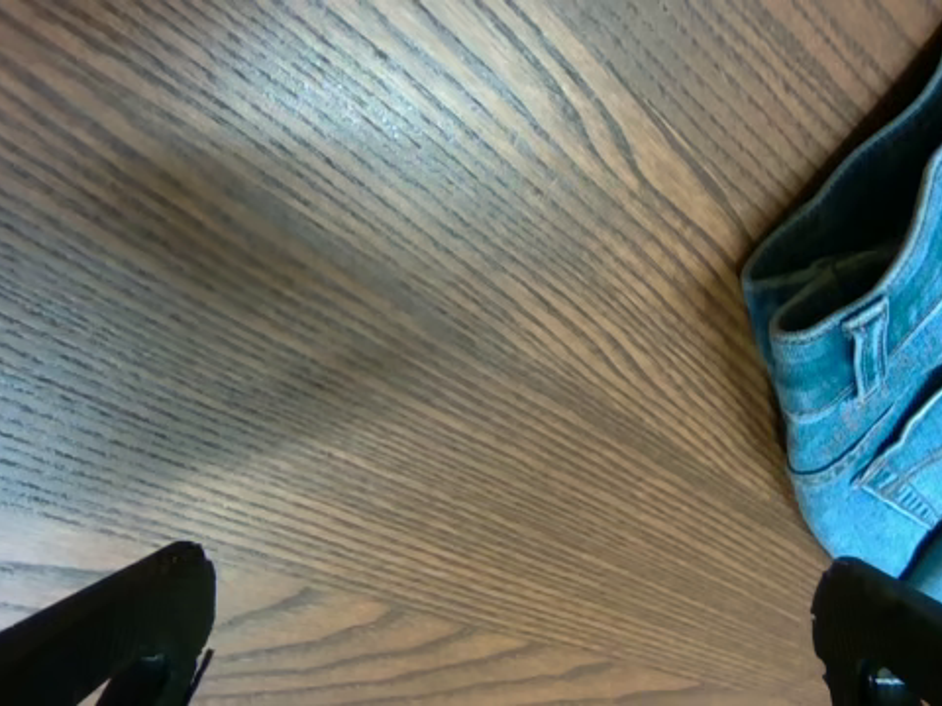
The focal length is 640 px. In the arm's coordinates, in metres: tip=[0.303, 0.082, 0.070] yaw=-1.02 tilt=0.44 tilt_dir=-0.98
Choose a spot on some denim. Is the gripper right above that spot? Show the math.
Denim: pixel (937, 277)
Spot straight below the gripper: (375, 359)
Gap right in the picture ≈ 0.182 m
Gap up in the picture ≈ 0.007 m
Picture right, in the arm's axes = (cos(yaw), sin(yaw)) = (cos(-1.02), sin(-1.02)) = (0.523, -0.852)
Picture up, in the arm's axes = (-sin(yaw), cos(yaw)) = (0.852, 0.523)
Move = gap right · picture right + gap up · picture up = 0.182 · (0.523, -0.852) + 0.007 · (0.852, 0.523) = (0.101, -0.151) m
Goal = tip + move = (0.303, 0.082) + (0.101, -0.151) = (0.404, -0.069) m
Distance to move = √(0.101² + (-0.151)²) = 0.182 m
Lined up (within 0.02 m)? 0.182 ≥ 0.02, so no
